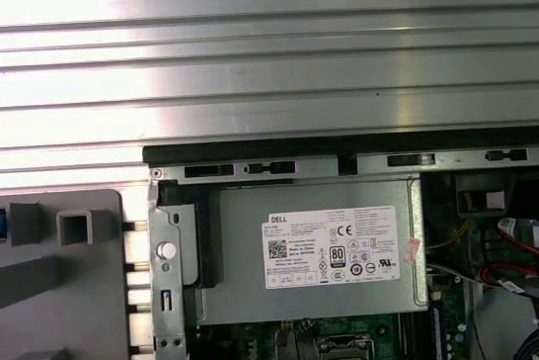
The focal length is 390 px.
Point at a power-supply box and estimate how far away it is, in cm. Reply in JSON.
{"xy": [321, 248], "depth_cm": 22.2}
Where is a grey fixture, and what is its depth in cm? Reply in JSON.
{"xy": [45, 297], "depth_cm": 36.5}
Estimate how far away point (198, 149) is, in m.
0.209
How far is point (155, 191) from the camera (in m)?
0.210
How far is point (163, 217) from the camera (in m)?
0.208
